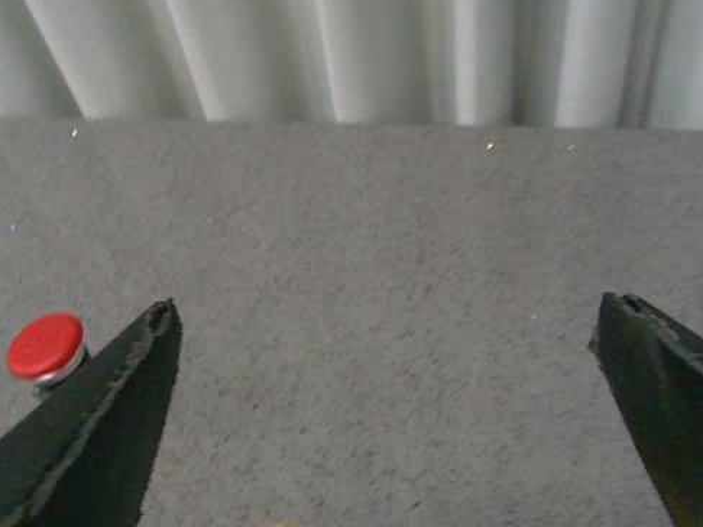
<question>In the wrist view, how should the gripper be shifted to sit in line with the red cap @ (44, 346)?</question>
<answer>15.4 centimetres left and 15.2 centimetres down</answer>
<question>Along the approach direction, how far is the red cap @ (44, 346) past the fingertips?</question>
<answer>about 14.0 centimetres</answer>
